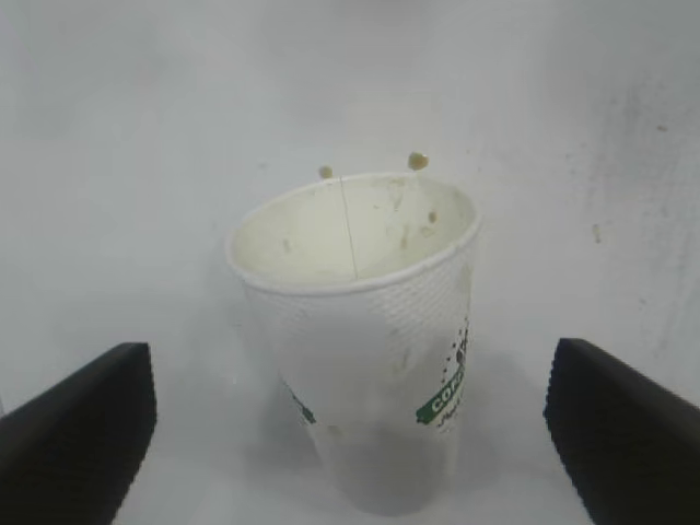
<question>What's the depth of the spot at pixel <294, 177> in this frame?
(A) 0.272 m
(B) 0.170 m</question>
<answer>(A)</answer>
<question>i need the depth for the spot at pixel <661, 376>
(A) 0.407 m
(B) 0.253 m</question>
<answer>(B)</answer>
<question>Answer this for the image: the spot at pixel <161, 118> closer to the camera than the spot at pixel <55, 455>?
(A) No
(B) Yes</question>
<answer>(A)</answer>
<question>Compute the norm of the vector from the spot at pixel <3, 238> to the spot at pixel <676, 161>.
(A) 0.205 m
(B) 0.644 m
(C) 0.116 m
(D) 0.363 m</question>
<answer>(D)</answer>
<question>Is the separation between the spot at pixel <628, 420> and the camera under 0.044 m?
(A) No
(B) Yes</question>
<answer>(A)</answer>
